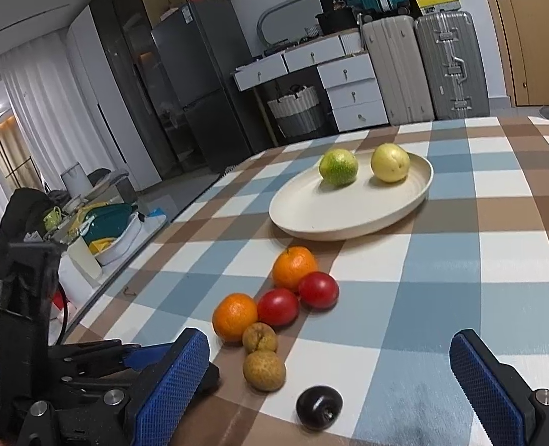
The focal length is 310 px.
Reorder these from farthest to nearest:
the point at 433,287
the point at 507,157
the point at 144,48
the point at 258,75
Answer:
1. the point at 144,48
2. the point at 258,75
3. the point at 507,157
4. the point at 433,287

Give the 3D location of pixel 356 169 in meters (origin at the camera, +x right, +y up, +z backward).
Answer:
(0.109, 0.074, -0.405)

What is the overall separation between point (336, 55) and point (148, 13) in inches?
84.80

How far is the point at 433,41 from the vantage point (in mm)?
1585

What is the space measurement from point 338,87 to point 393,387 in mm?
2307

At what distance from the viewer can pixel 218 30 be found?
252.4 centimetres

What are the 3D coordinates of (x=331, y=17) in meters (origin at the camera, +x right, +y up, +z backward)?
(0.336, 1.516, -1.878)

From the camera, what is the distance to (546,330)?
13.5 centimetres

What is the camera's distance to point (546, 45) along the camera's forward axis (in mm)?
1590

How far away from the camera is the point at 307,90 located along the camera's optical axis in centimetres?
232.7

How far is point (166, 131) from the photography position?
3526 millimetres

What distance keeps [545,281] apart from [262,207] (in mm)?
385

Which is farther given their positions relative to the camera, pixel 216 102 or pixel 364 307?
pixel 216 102

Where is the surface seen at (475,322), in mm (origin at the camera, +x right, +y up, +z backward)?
(136, -67, -172)

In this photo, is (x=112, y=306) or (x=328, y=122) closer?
(x=112, y=306)

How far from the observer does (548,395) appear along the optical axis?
0.048 meters

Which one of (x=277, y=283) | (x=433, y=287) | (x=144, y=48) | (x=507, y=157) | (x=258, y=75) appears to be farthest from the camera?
(x=144, y=48)

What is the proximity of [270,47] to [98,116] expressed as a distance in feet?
7.793

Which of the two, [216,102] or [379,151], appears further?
[216,102]

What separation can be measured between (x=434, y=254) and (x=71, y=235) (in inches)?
46.15

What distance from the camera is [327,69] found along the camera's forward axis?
2.087m

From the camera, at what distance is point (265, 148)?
300.2 centimetres

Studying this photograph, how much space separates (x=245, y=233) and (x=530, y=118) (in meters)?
0.558
